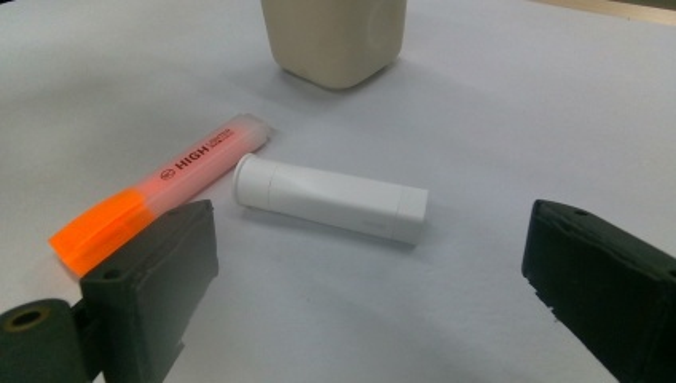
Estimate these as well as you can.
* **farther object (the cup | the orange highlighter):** the cup
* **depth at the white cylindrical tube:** 15.2 centimeters
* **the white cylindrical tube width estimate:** 2.4 centimeters
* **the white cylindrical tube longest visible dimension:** 8.7 centimeters
